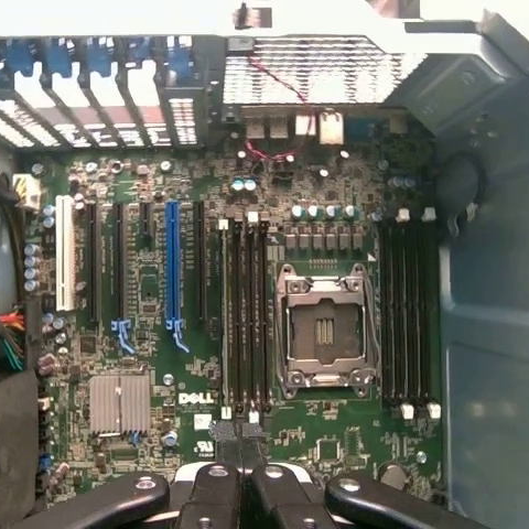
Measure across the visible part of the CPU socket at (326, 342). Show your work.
Actual size ~ 8.4 cm
Edges: (325, 277), (327, 386)
Apparent size = sqrt((327 - 325)**2 + (386 - 277)**2) = 109 px
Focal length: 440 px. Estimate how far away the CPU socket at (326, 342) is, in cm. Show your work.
Distance = focal length * actual size / apparent size = 440 * 8.4 / 109 = 33.9 cm
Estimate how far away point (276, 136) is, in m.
0.33
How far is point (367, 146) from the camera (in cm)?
34.6
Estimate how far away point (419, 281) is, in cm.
34.1
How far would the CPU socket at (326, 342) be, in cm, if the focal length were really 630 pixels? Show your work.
Distance = focal length * actual size / apparent size = 630 * 8.4 / 109 = 48.6 cm
